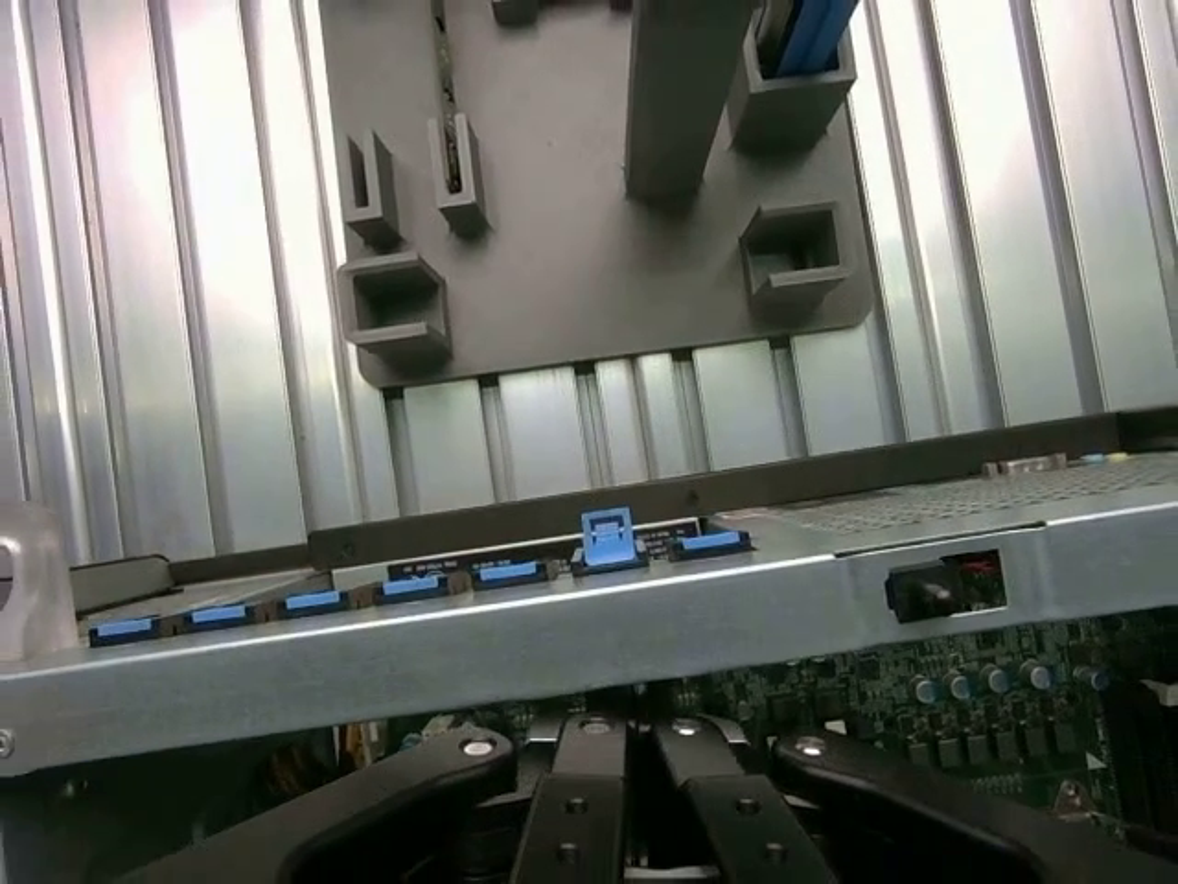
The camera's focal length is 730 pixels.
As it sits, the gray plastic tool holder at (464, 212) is 3.2 cm tall.
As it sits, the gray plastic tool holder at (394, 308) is 4.4 cm tall.
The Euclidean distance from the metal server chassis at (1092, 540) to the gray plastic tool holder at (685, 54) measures 15.0 cm.
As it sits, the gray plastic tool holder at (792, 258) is 4.4 cm tall.
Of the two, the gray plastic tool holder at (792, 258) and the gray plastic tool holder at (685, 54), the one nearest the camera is the gray plastic tool holder at (685, 54).
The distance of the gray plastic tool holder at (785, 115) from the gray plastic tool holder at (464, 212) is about 12.7 cm.
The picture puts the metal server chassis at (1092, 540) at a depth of 12.0 cm.
